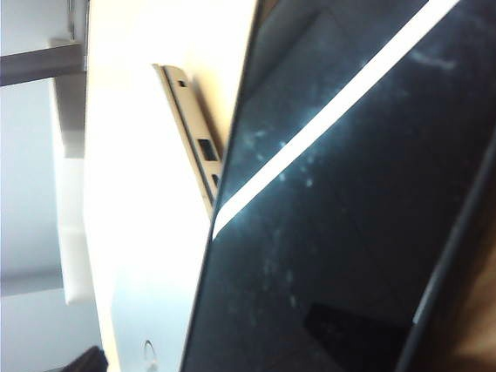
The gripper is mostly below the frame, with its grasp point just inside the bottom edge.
Distance from the claw tips to the phone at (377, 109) is estimated at 6.5 cm.
